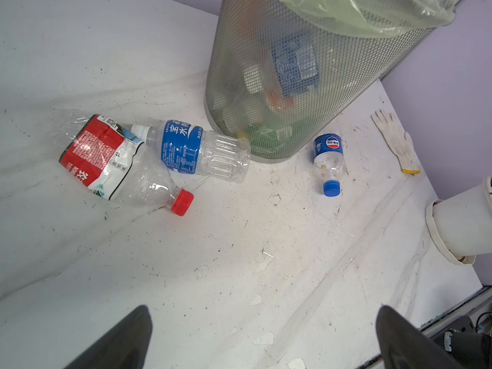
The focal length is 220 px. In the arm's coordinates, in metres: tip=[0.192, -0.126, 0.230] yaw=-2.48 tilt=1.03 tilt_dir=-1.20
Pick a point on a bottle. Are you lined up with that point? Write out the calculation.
Bottle: pixel (328, 143)
Spot straight below the gripper: (186, 322)
Offset right in the image: about 0.215 m
Offset up in the image: about 0.285 m
Image right, in the arm's axes = (cos(yaw), sin(yaw)) = (cos(-2.48), sin(-2.48)) = (-0.789, -0.614)
Image up, in the arm's axes = (-sin(yaw), cos(yaw)) = (0.614, -0.789)
Move = offset right * image right + offset up * image up = 0.215 * (-0.789, -0.614) + 0.285 * (0.614, -0.789) = (0.005, -0.357) m
New position = tip + move = (0.192, -0.126) + (0.005, -0.357) = (0.197, -0.483) m
Distance to move = sqrt(0.005^2 + (-0.357)^2) = 0.357 m
Lined up (within 0.02 m)? 0.357 >= 0.02, so no
